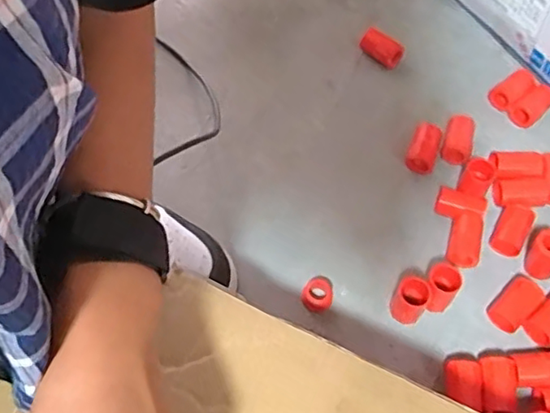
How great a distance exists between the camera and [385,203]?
522mm

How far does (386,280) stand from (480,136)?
18.0 cm

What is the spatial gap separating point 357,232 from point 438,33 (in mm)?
245

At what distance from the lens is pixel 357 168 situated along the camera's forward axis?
0.542 metres

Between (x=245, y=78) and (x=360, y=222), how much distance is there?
0.190 metres

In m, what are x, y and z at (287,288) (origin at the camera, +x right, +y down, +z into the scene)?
(0.010, 0.065, 0.484)

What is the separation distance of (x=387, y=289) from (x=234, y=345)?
16.0 cm

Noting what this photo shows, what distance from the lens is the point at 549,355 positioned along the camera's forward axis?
437mm

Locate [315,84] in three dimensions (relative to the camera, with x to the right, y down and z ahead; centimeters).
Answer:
(3.9, -11.8, 58.5)

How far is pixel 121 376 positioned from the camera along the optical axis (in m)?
0.246

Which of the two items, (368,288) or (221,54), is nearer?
(368,288)

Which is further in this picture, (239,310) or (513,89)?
(513,89)

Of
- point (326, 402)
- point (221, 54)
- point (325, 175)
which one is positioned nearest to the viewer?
point (326, 402)

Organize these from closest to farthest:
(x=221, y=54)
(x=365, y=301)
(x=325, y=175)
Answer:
(x=365, y=301) < (x=325, y=175) < (x=221, y=54)

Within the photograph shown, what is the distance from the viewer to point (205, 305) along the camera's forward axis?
37.8 centimetres

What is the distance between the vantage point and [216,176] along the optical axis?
54.1 centimetres

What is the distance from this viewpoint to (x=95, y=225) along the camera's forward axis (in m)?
0.255

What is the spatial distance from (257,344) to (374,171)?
23.1 centimetres

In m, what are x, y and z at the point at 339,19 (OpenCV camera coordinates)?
(0.068, -0.196, 0.635)

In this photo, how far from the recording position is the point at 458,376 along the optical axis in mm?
437

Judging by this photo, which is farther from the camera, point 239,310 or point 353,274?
point 353,274

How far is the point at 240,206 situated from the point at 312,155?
8.2cm

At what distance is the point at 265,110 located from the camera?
1.882 feet
